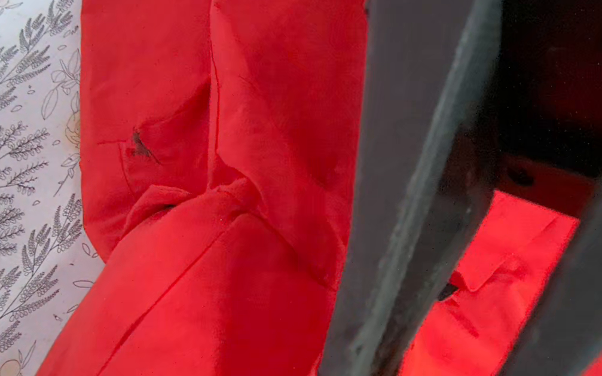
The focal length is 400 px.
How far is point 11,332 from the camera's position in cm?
23.3

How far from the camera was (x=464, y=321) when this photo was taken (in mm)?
178

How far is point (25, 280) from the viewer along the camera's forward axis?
0.243m

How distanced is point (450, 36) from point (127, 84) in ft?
0.696

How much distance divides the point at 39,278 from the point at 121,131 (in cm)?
9.2

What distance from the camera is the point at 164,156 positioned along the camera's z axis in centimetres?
22.6

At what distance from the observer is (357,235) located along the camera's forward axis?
0.235 feet

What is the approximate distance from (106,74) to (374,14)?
212 millimetres

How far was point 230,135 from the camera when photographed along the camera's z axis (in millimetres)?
185

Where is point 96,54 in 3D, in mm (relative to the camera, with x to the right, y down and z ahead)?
(-111, -67, 256)

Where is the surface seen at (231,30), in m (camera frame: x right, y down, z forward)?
(-0.031, -0.067, 0.209)

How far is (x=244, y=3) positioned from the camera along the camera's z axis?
21.3 cm

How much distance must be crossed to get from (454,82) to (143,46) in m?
0.222

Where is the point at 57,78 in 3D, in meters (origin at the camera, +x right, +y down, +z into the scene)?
(-0.152, -0.062, 0.294)

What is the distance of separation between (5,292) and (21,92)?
121mm

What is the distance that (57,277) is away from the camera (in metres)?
0.241

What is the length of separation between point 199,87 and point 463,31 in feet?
0.611

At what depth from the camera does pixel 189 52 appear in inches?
9.50
